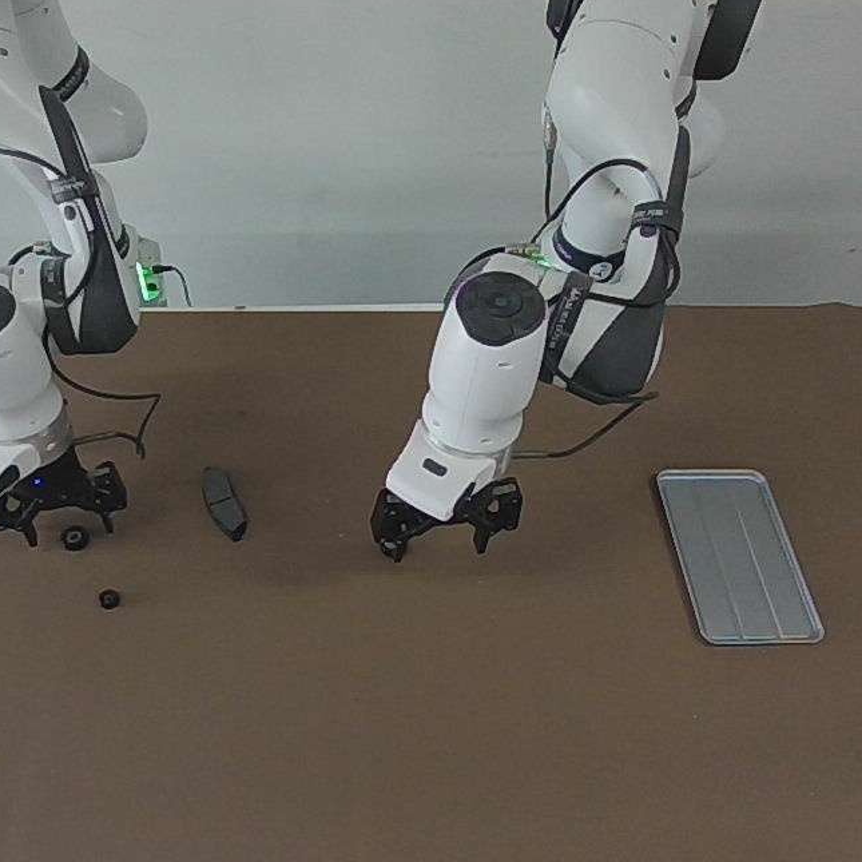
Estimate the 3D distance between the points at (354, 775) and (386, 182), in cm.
135.0
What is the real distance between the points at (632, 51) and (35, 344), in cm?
59.0
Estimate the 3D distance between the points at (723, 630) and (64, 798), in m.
0.740
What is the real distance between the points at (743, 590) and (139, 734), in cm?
71.1
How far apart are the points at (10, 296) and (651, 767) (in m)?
0.785
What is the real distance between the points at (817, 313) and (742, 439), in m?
0.303
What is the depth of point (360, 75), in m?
1.601
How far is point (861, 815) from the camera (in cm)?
83.4
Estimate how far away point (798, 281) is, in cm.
210.0
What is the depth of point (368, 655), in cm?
92.1
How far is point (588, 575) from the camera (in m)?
0.989
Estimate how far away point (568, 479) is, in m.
1.073
